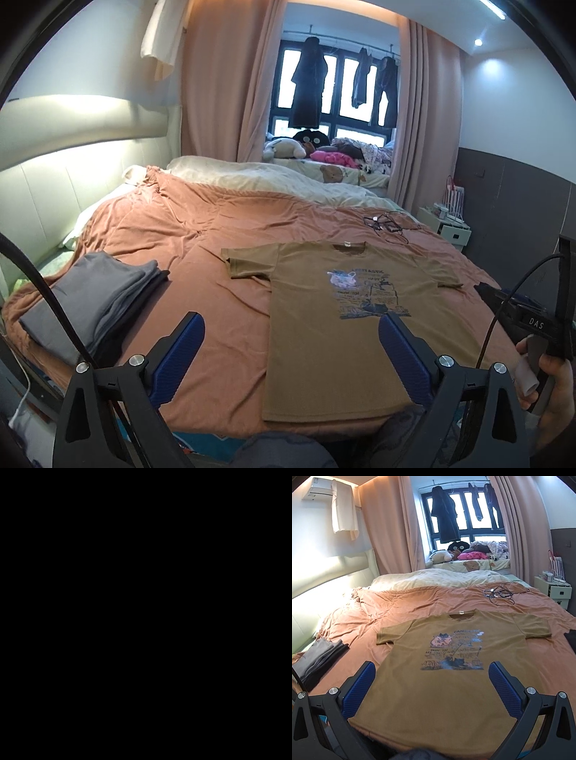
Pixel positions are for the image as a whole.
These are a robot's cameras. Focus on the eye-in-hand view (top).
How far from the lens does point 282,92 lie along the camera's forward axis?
6.728 ft

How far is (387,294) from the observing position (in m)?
0.525

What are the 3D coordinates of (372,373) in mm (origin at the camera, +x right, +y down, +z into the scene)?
(142, 212, 314)

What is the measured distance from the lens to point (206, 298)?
459 mm

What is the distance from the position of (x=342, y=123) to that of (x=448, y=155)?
127.9 cm

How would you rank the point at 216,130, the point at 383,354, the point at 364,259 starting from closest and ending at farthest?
the point at 383,354, the point at 364,259, the point at 216,130

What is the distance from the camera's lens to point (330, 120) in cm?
225.5

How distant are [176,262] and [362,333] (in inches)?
20.02

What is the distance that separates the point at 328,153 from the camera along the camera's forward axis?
5.908ft

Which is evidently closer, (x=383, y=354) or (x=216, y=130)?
(x=383, y=354)

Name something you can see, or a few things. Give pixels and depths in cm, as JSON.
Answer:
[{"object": "orange bedspread", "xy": [223, 245], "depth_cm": 69.3}, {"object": "brown T-shirt", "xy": [325, 346], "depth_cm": 37.1}]

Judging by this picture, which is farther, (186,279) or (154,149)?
(154,149)

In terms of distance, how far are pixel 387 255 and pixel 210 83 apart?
173.1 cm

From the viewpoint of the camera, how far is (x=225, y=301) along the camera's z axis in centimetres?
45.8

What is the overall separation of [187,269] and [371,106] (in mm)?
2590

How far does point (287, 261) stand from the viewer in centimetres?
63.2

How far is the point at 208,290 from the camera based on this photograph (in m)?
0.486

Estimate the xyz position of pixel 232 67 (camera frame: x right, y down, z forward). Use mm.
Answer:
(-438, -1392, 1239)
